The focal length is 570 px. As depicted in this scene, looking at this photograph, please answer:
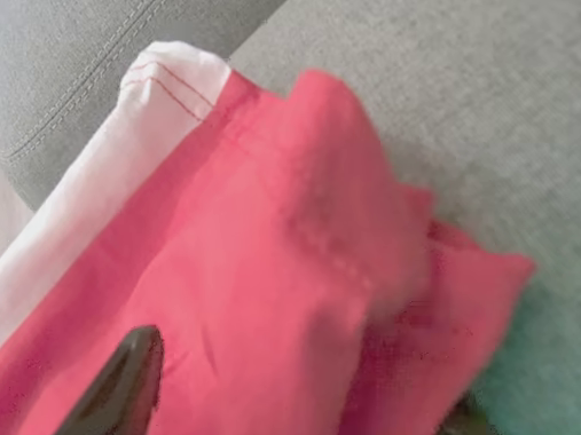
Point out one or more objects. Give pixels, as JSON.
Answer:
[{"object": "white side band", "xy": [41, 223]}]

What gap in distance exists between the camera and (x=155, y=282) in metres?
0.140

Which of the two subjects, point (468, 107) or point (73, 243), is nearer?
point (468, 107)

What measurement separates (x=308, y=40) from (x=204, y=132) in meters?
0.037

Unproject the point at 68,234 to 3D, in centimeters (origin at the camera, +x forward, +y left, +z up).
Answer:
(14.7, 5.8, -0.4)

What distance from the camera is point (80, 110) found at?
36.6 cm

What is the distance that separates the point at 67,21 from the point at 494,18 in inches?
12.43

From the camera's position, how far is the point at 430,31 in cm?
12.8

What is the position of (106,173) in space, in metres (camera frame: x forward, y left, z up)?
(0.150, 0.049, 0.011)

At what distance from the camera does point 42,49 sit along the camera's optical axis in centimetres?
37.4

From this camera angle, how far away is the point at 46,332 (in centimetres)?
14.1

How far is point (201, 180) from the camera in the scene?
14.9 centimetres

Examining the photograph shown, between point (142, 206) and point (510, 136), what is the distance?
0.092 m

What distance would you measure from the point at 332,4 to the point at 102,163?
0.244 ft

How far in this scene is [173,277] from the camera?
0.134m

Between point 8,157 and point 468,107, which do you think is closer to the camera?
point 468,107

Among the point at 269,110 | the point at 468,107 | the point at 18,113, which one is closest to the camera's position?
the point at 468,107

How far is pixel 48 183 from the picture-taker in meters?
0.390
